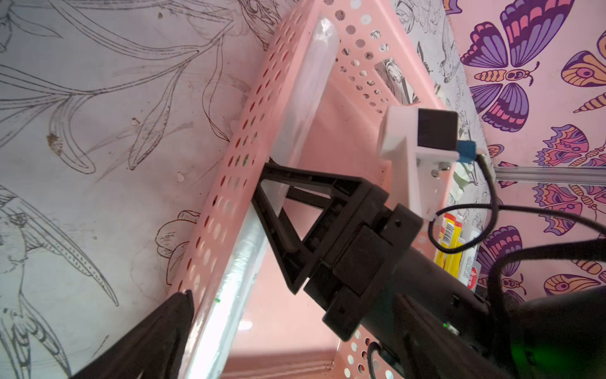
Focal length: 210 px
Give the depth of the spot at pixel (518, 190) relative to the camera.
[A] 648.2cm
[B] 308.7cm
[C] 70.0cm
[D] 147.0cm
[C] 70.0cm
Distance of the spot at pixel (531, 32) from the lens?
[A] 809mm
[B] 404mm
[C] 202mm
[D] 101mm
[B] 404mm
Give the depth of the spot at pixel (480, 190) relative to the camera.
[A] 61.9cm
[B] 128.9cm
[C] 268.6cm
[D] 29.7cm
[A] 61.9cm
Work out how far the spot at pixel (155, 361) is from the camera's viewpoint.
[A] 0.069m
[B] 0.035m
[A] 0.069m
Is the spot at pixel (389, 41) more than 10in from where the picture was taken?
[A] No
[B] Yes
[A] No
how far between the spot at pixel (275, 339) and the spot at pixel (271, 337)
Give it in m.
0.006m
